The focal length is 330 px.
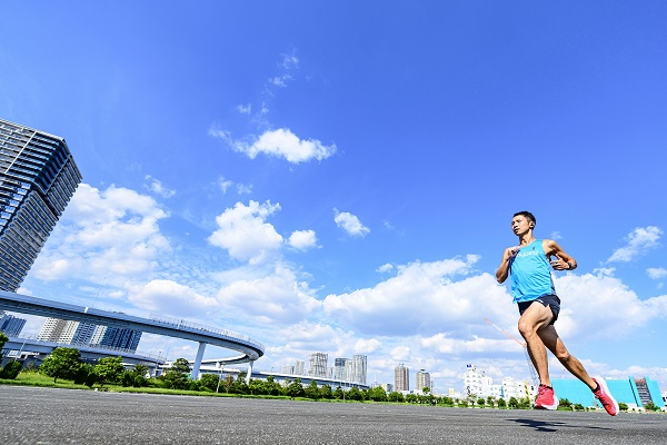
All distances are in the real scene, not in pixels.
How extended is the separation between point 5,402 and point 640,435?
6721 millimetres

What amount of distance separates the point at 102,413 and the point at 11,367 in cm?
4451

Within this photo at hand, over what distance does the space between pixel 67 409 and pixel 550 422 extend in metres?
6.04

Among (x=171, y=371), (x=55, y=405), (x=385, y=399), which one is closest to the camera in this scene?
(x=55, y=405)

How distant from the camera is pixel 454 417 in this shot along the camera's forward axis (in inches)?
226

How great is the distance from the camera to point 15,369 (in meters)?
33.7

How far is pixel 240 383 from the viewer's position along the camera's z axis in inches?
2163

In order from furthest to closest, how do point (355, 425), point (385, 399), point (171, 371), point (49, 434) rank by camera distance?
point (385, 399), point (171, 371), point (355, 425), point (49, 434)

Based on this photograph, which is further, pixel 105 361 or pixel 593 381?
pixel 105 361

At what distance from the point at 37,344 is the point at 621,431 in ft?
362

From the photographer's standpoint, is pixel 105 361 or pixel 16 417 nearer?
pixel 16 417

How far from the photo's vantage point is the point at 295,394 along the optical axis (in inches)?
2148

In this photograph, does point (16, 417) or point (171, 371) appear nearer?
point (16, 417)

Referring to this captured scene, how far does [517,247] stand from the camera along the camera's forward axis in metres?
4.23

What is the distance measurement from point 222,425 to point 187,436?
83cm

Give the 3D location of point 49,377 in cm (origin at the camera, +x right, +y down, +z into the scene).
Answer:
(-3318, 1812, 3828)

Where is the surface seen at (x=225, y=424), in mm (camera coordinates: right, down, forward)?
(-849, 1580, 2566)

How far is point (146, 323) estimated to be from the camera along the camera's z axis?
55.9 metres

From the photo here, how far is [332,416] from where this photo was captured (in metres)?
4.53

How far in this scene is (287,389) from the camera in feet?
185

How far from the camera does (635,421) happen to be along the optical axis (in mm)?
5859

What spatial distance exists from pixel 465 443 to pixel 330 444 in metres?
0.85

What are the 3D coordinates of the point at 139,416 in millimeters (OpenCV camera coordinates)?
(-1716, 1716, 2898)
